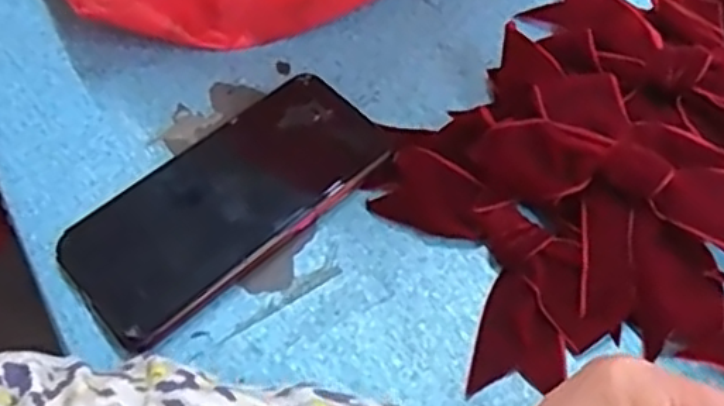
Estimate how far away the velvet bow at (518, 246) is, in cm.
36.9
